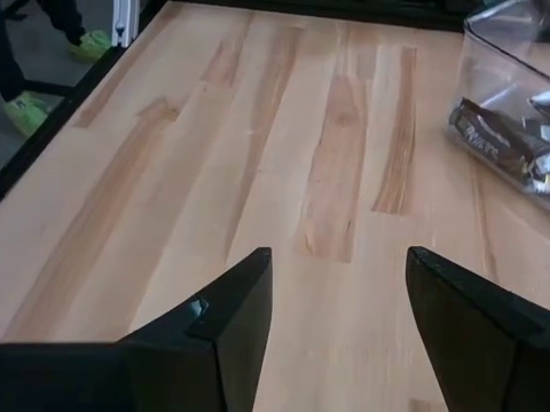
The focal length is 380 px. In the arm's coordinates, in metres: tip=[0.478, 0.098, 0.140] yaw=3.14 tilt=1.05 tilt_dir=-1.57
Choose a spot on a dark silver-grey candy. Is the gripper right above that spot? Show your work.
Dark silver-grey candy: at (523, 142)
Spot straight below the gripper: (334, 388)
Gap right in the image ≈ 0.157 m
Gap up in the image ≈ 0.174 m
Image right, in the arm's axes = (cos(yaw), sin(yaw)) = (cos(3.14), sin(3.14)) = (-1.000, 0.002)
Image up, in the arm's axes = (-sin(yaw), cos(yaw)) = (-0.002, -1.000)
Move = gap right × image right + gap up × image up = 0.157 × (-1.000, 0.002) + 0.174 × (-0.002, -1.000) = (-0.157, -0.174) m
Goal = tip + move = (0.478, 0.098) + (-0.157, -0.174) = (0.321, -0.076) m
Length of the move = √((-0.157)² + (-0.174)²) = 0.234 m
Lined up (within 0.02 m)? 0.234 ≥ 0.02, so no
